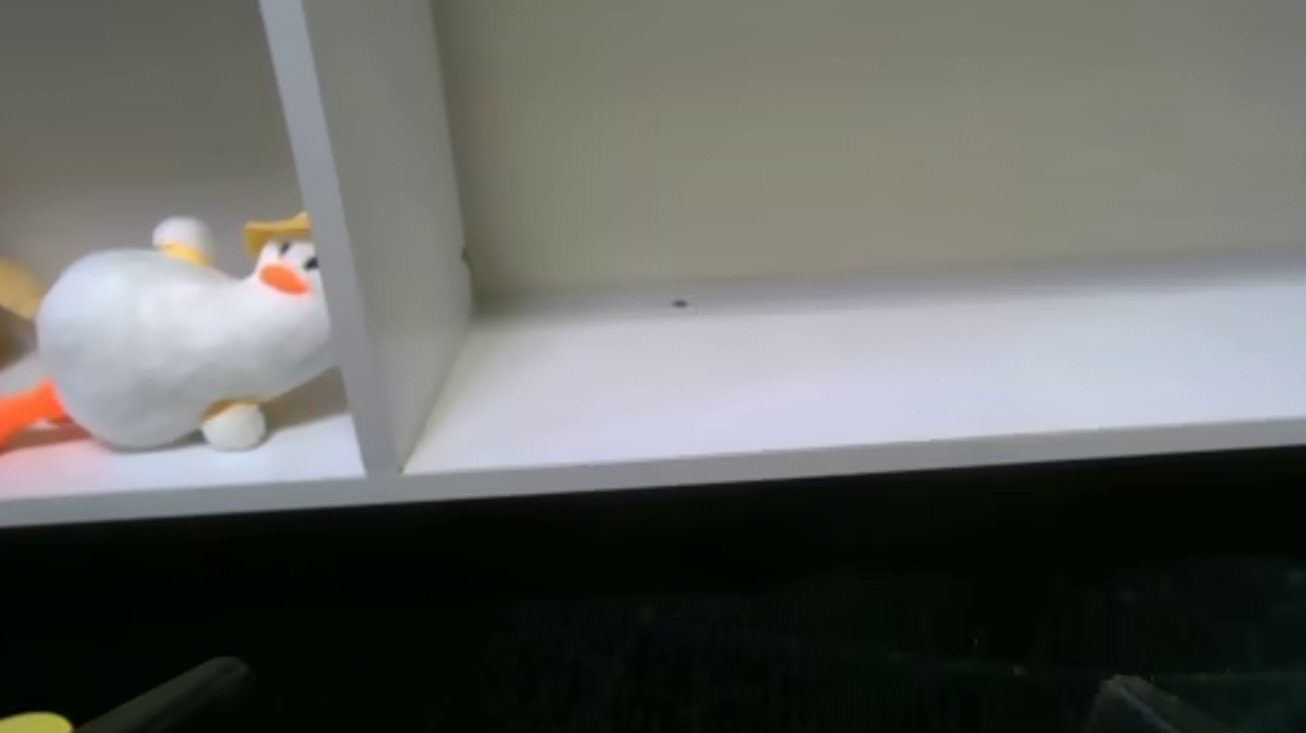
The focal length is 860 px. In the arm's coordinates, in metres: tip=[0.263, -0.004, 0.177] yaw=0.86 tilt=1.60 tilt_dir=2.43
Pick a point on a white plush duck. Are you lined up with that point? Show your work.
White plush duck: pixel (180, 342)
Where the gripper would land if lowered vertically: below the image
Gap right in the image ≈ -0.190 m
Gap up in the image ≈ 0.215 m
Image right, in the arm's axes = (cos(yaw), sin(yaw)) = (cos(0.86), sin(0.86)) = (0.652, 0.758)
Image up, in the arm's axes = (-sin(yaw), cos(yaw)) = (-0.758, 0.652)
Move = gap right × image right + gap up × image up = -0.190 × (0.652, 0.758) + 0.215 × (-0.758, 0.652) = (-0.287, -0.004) m
Goal = tip + move = (0.263, -0.004) + (-0.287, -0.004) = (-0.024, -0.008) m
Distance to move = √((-0.287)² + (-0.004)²) = 0.287 m
Lined up (within 0.02 m)? 0.287 ≥ 0.02, so no
